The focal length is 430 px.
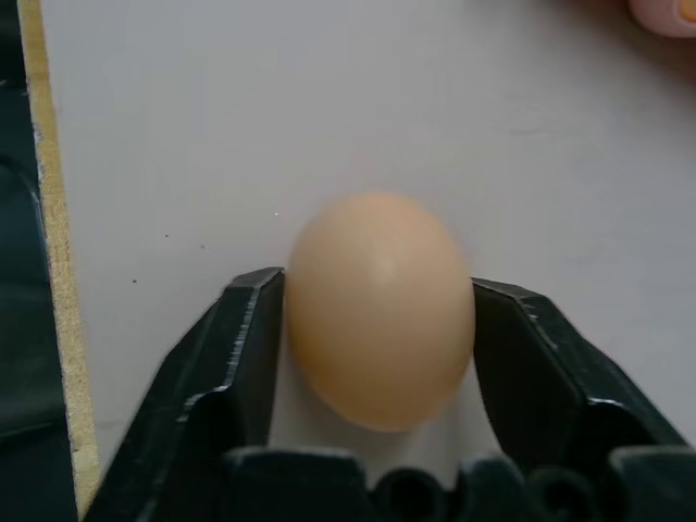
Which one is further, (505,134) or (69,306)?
(505,134)

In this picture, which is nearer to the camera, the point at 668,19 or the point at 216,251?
the point at 216,251

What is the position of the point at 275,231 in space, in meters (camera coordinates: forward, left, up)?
(0.105, 0.016, 0.007)

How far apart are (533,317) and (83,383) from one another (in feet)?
0.303

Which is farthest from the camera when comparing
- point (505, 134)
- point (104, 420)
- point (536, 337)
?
point (505, 134)

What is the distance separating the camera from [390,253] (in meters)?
0.080

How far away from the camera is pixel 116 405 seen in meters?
0.092

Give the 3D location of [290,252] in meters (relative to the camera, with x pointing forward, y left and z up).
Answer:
(0.102, 0.012, 0.002)

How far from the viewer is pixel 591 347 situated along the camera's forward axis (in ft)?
0.218

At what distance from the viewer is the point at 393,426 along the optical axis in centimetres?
8.4

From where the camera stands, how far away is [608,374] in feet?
0.205

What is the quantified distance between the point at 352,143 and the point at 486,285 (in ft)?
0.176

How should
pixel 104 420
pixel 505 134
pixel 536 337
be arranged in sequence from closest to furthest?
pixel 536 337 → pixel 104 420 → pixel 505 134

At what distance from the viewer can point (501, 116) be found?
130 mm

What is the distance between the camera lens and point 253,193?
4.23 inches

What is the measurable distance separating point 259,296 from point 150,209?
1.73 inches

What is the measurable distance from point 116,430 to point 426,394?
0.215 feet

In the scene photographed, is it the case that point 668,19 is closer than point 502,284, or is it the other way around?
point 502,284

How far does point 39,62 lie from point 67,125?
0.064ft

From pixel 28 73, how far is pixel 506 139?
0.131 meters

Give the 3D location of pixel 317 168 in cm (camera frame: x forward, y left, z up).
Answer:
(11.3, 0.7, 2.4)

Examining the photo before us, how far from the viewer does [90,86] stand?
4.30 inches

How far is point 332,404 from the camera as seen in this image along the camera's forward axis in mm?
85
